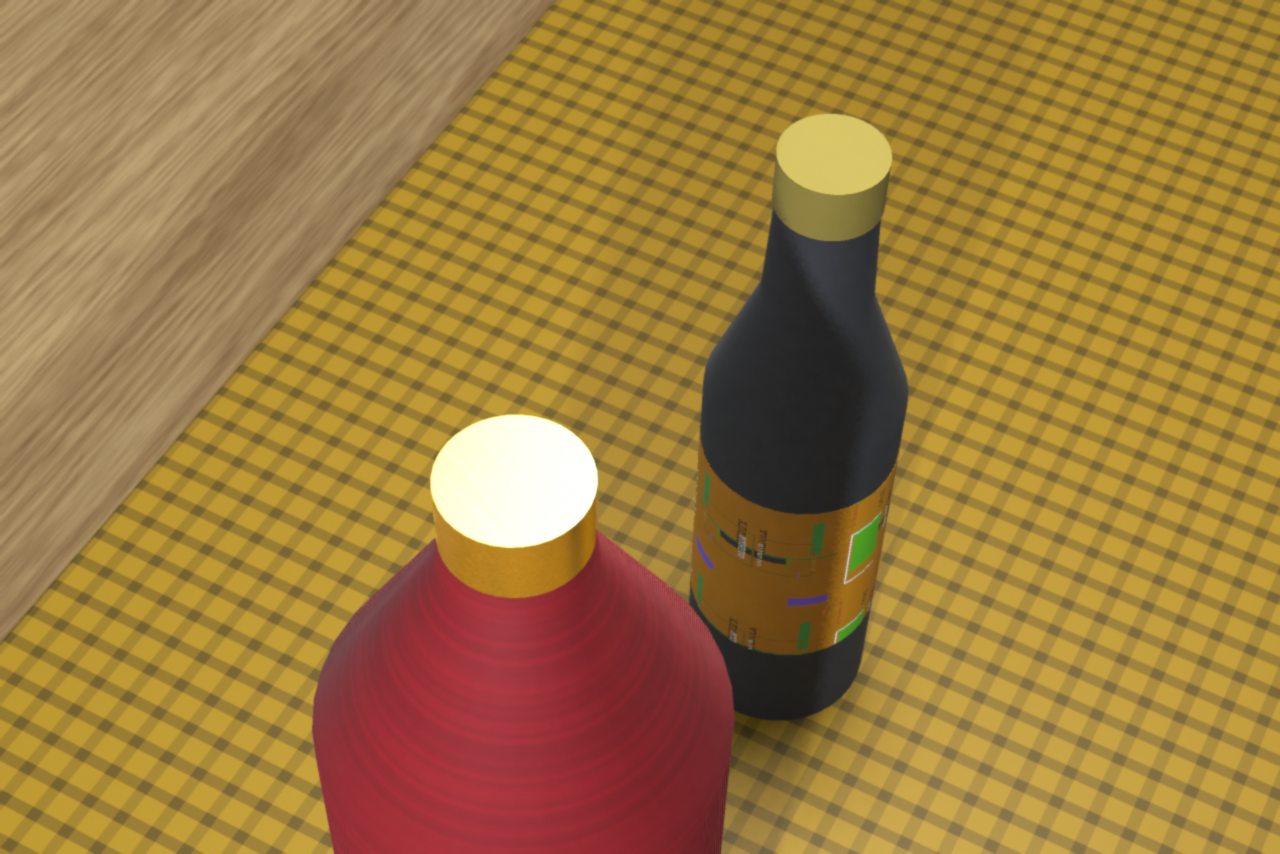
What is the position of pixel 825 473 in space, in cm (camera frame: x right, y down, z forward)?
(5.3, 1.3, 61.9)

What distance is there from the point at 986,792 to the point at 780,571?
0.377 ft

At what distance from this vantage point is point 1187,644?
29.33 inches

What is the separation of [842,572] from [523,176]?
285 millimetres

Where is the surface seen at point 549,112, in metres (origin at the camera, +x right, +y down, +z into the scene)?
(-0.038, -0.131, 0.906)

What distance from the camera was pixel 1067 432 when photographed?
0.803m

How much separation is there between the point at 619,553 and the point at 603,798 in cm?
4.8

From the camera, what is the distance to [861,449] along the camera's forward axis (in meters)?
0.617

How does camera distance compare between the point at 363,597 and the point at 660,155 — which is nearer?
the point at 363,597

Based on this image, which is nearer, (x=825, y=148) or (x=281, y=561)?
(x=825, y=148)

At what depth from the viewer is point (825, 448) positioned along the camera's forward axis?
2.010 feet

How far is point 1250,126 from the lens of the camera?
90.8cm

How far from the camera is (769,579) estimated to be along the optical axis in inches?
26.01

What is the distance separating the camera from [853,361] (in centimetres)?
60.1

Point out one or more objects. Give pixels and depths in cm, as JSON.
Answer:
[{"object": "bottle", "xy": [801, 434], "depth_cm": 61.0}]

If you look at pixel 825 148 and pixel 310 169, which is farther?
pixel 310 169

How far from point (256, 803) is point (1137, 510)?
326 mm

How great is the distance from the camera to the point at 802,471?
61.7cm
